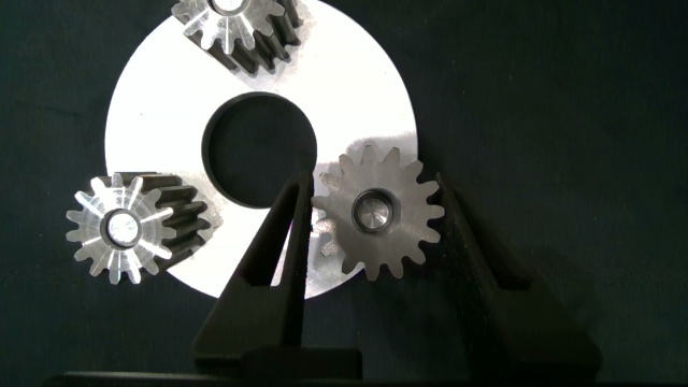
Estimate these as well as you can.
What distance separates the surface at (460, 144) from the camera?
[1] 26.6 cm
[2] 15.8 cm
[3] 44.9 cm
[2]
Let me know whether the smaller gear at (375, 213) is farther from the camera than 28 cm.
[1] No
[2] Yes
[1]
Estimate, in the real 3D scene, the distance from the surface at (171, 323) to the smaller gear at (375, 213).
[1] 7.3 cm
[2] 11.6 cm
[2]
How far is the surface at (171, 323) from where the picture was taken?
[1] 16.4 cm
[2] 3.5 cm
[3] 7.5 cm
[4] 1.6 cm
[1]
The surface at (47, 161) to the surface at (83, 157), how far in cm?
1.7 cm
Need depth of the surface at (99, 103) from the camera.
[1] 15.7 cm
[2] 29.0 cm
[1]
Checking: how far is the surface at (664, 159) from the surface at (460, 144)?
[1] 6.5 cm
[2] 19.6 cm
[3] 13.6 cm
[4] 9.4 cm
[4]
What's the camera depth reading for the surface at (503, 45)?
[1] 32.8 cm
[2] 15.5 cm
[2]
